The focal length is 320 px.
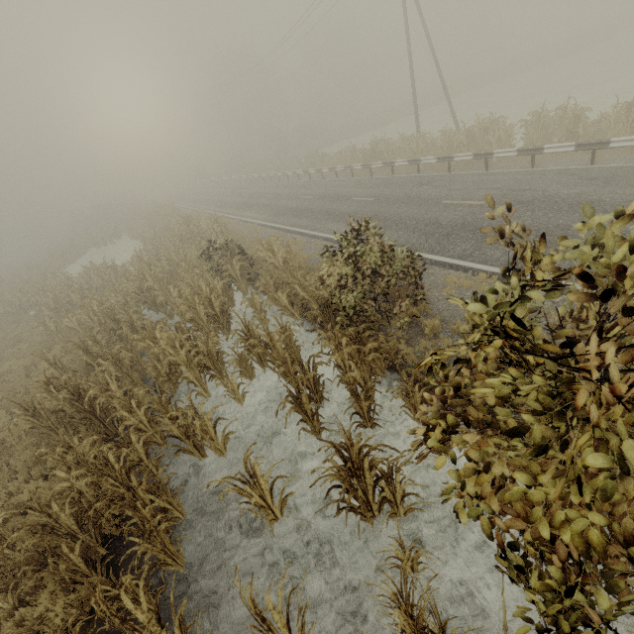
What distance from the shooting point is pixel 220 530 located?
17.5 feet

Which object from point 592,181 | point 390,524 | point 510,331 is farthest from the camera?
point 592,181

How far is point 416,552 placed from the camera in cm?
361

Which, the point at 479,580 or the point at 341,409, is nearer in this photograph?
the point at 479,580

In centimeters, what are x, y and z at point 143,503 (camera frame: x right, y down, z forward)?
(-278, 298, 506)

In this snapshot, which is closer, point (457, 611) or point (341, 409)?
point (457, 611)

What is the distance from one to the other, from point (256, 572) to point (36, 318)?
2139 centimetres

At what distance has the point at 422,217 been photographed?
39.4ft

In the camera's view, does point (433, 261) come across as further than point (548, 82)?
No

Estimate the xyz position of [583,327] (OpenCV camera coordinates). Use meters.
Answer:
(2.60, 0.10, 3.09)

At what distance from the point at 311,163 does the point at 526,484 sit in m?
30.6

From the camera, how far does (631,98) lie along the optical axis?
19266mm

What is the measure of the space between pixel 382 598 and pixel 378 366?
3.73 meters

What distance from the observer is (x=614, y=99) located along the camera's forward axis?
20.2 metres

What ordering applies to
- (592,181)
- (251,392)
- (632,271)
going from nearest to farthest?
(632,271)
(251,392)
(592,181)

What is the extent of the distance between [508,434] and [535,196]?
36.9 feet

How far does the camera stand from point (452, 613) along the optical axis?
12.3 feet

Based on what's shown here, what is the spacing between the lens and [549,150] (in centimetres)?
1204

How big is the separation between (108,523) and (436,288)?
8723mm

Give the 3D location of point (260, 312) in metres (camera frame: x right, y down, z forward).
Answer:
(-1.79, -0.14, 9.96)

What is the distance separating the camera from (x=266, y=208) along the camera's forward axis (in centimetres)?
2233
